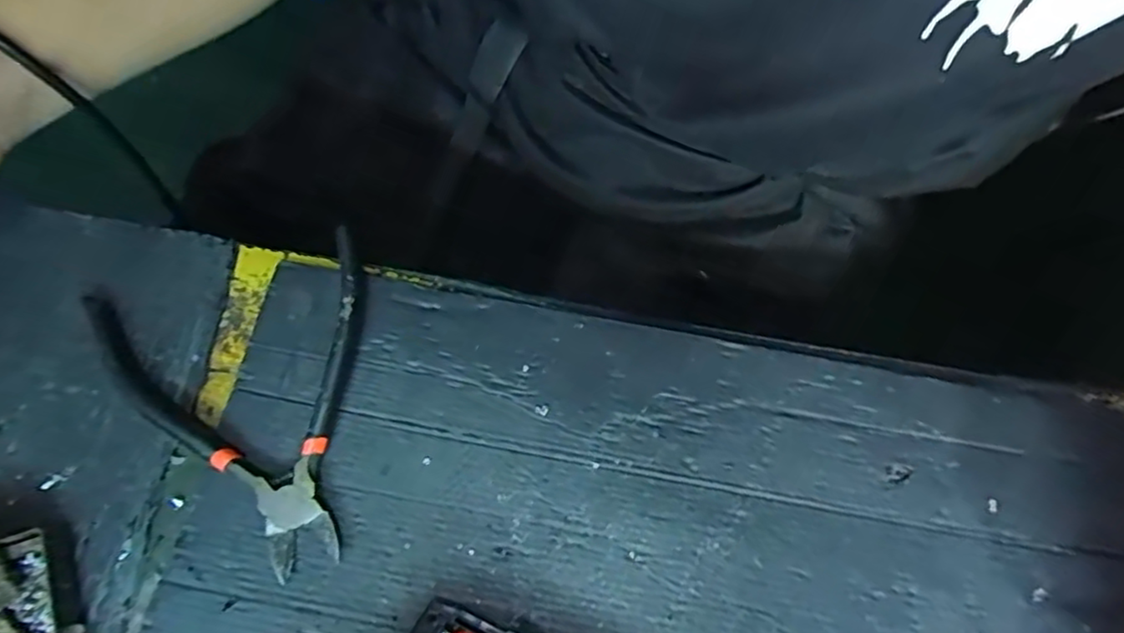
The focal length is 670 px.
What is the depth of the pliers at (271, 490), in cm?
29.1
